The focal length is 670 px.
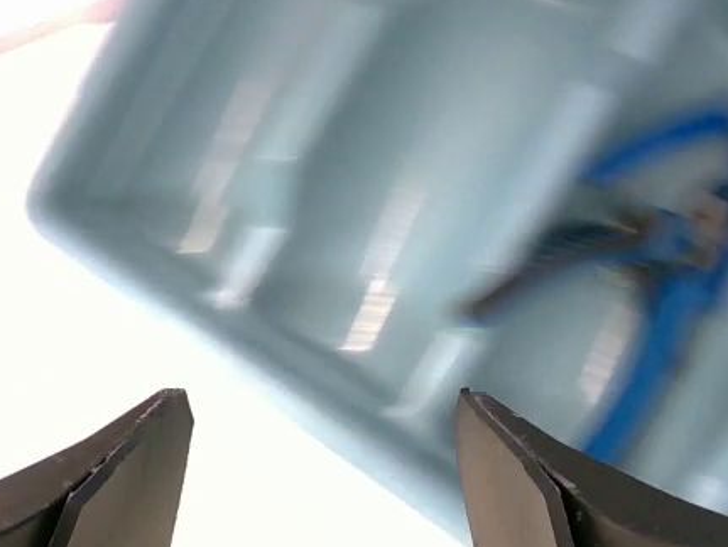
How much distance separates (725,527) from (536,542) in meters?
0.026

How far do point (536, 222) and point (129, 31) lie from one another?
9.62 inches

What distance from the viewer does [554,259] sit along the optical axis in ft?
0.955

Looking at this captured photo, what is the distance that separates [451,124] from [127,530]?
1.039 feet

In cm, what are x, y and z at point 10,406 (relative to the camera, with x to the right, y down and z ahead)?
(-24.8, 9.3, 44.6)

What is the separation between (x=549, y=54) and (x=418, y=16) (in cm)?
7.6

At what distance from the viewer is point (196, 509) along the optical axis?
38.8 cm

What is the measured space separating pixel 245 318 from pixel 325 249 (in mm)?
60

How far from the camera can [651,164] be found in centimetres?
33.9

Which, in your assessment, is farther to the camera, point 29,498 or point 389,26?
point 389,26

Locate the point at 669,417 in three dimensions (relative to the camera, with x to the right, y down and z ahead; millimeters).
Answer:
(143, 68, 318)

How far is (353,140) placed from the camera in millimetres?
366

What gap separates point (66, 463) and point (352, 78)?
0.282 metres

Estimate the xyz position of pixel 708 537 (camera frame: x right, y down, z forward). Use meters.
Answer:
(0.033, 0.026, 0.065)

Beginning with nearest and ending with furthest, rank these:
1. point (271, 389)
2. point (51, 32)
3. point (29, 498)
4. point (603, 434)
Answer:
point (29, 498) → point (271, 389) → point (603, 434) → point (51, 32)

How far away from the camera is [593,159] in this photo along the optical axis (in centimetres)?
31.4

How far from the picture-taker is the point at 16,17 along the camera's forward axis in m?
0.523

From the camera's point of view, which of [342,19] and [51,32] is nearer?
[342,19]

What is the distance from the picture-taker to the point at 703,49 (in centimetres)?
33.7

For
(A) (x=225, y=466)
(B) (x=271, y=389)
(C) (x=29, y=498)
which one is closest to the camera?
(C) (x=29, y=498)

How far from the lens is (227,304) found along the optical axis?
1.150 ft

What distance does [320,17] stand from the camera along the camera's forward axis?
1.365 ft

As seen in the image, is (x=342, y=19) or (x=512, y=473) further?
(x=342, y=19)
